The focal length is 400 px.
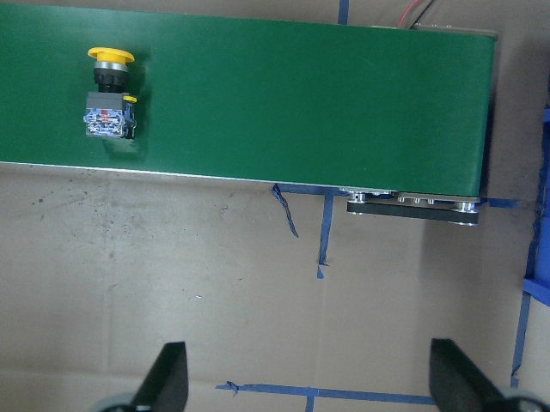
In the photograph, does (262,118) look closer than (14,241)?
Yes

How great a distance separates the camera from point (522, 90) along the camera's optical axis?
1.446 ft

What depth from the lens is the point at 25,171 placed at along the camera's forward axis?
18.02 inches

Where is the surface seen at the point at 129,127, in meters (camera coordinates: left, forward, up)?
(0.137, 0.372, 0.073)

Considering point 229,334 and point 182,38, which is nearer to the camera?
point 182,38

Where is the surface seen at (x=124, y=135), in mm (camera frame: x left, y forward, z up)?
(141, 369, 65)

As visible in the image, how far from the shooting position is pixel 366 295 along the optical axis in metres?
0.47

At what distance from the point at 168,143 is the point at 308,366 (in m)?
0.30

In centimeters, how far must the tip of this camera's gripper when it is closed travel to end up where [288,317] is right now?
31.7

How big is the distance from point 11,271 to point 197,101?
309mm

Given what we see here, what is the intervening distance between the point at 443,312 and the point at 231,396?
26.9cm

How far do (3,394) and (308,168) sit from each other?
46.1 centimetres

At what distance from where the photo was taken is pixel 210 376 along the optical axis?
476 millimetres

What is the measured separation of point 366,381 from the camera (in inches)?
18.64

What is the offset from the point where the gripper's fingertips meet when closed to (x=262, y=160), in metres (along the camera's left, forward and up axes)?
(0.025, 0.221, 0.102)

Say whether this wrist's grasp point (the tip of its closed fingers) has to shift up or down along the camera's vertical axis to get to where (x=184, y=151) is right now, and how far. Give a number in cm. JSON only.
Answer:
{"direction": "up", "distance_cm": 11.0}

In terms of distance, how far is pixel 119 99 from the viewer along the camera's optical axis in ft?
1.18

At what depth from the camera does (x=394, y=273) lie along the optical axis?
0.46 meters

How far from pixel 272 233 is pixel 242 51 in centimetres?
19.9

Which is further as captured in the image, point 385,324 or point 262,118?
point 385,324

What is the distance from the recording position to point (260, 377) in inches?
18.70

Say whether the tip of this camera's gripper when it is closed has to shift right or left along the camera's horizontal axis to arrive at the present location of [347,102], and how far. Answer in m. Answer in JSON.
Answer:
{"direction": "right", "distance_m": 0.055}

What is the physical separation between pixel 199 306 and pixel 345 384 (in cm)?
19.6

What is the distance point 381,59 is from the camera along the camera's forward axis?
1.222ft

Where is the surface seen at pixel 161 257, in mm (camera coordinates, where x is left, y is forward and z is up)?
(133, 464, -59)
